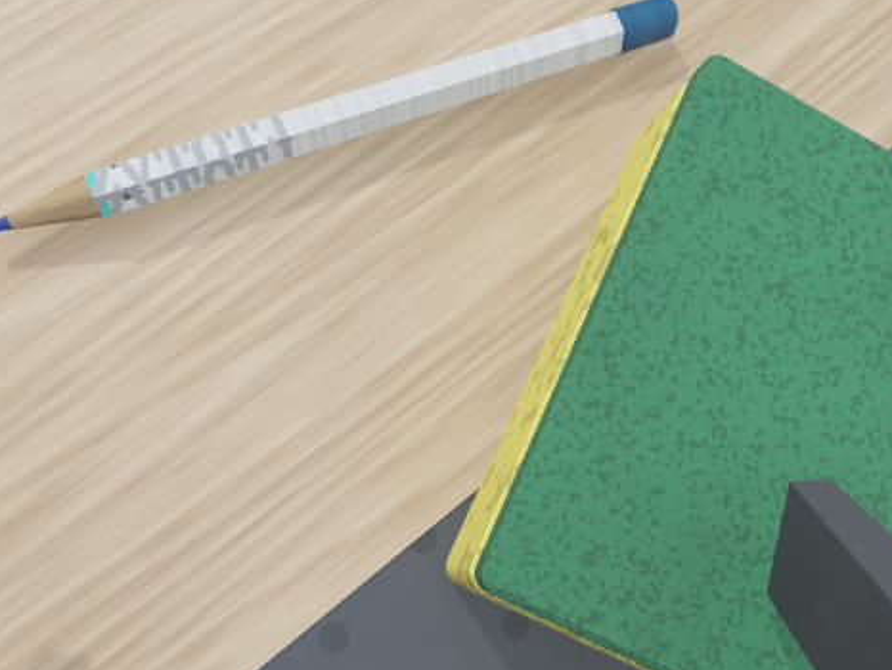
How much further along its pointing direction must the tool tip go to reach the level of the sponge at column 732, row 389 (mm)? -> 17
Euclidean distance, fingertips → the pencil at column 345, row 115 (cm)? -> 7.1
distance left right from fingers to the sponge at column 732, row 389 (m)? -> right: 0.050
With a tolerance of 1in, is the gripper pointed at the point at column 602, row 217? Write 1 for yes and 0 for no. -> 0
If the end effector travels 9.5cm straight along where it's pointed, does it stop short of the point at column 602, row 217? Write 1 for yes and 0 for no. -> 0
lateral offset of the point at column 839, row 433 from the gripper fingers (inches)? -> right: 2.6
